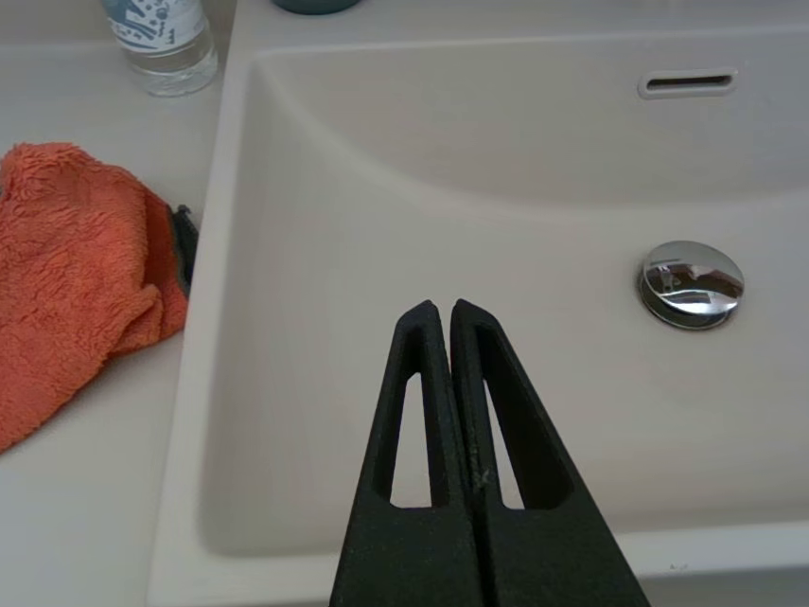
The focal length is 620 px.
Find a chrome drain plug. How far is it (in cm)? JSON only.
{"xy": [690, 282], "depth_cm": 41.8}
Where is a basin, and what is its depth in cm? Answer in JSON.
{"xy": [448, 207], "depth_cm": 46.2}
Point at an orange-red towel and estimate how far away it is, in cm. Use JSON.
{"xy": [50, 293], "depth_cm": 29.5}
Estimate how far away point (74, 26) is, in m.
0.486
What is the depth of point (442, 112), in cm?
42.7
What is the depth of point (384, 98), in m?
0.418
